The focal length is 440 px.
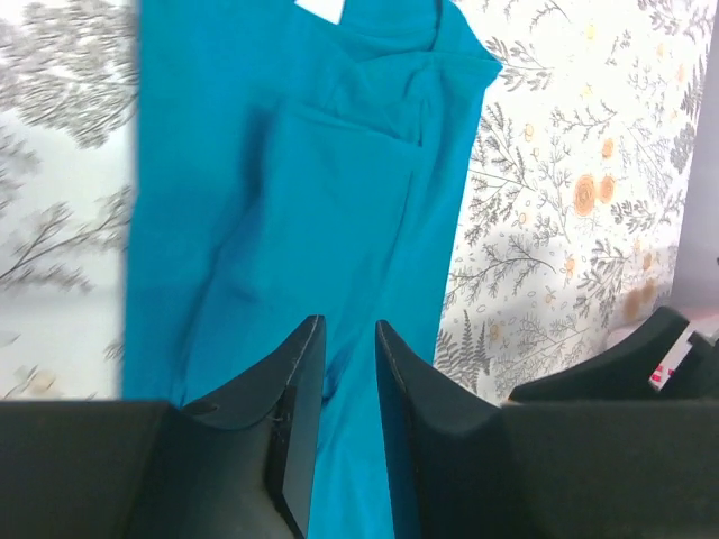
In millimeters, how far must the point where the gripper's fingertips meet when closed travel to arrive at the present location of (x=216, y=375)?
101

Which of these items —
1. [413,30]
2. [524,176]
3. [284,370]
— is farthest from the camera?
[524,176]

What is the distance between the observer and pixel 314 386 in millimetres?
105

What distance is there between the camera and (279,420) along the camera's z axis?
66 millimetres

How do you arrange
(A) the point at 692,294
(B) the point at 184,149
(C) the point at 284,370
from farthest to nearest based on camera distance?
(A) the point at 692,294 > (B) the point at 184,149 > (C) the point at 284,370

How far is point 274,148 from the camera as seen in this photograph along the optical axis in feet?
0.72

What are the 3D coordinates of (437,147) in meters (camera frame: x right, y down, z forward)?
(0.057, -0.082, 0.286)

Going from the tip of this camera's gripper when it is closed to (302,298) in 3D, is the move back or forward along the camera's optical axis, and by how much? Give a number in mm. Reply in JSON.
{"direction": "forward", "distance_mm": 97}

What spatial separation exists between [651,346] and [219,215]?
0.921ft

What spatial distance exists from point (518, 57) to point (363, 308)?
222 mm

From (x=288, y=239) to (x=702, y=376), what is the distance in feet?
0.84

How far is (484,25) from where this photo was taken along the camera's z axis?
0.30 metres

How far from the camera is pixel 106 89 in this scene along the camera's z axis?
0.593 ft

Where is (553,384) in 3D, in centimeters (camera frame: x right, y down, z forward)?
(14.1, 7.7, 30.5)

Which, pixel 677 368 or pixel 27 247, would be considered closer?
pixel 27 247

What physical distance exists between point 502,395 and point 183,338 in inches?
11.18

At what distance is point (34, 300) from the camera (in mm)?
178

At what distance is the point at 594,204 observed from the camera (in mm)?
420

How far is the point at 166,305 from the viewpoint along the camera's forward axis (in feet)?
0.67

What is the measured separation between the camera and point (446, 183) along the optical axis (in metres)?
0.30

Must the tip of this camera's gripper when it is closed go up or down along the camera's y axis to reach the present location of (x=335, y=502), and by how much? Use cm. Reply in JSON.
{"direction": "down", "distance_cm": 13.2}

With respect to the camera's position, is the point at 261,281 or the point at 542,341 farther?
the point at 542,341

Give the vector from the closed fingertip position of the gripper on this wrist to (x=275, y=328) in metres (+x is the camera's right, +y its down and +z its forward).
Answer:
(-0.038, 0.011, 0.085)

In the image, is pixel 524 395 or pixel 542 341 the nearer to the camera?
pixel 524 395

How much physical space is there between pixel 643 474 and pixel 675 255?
2.155 ft

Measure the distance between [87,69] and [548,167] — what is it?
0.33 meters

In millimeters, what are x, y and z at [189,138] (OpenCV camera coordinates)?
(-74, -62, 200)
